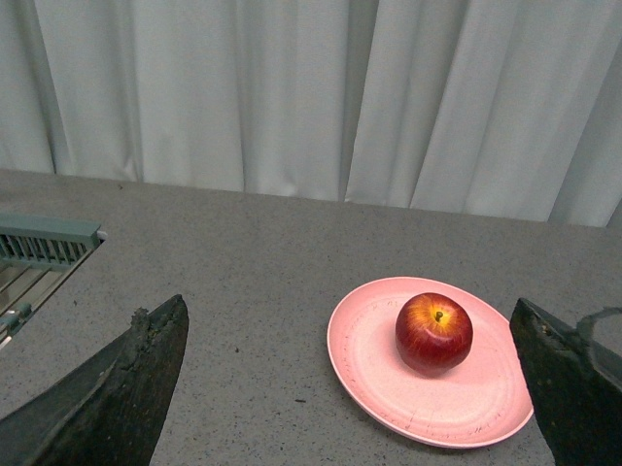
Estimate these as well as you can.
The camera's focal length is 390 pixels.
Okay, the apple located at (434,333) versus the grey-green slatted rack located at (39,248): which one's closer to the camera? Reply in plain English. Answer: I'd say the apple.
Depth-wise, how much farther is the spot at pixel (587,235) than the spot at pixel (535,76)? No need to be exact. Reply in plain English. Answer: The gap is 11 cm.
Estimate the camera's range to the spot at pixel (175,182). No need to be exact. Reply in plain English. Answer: Roughly 77 cm.
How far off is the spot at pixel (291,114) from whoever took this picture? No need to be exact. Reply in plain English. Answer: Somewhere near 68 cm.
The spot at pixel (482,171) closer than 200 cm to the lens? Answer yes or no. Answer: yes
